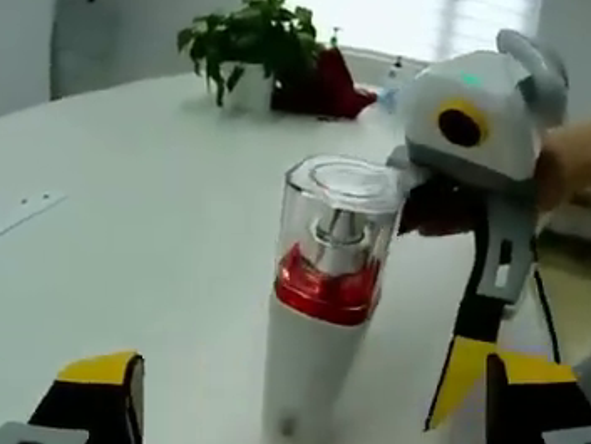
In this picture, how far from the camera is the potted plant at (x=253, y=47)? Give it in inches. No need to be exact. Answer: 30 in.
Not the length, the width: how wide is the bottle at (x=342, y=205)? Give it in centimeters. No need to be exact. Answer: 4 cm.
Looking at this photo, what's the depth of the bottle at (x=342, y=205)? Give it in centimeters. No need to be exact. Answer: 10 cm.
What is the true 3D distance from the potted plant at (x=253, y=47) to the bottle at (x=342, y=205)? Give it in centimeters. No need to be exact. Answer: 77 cm.
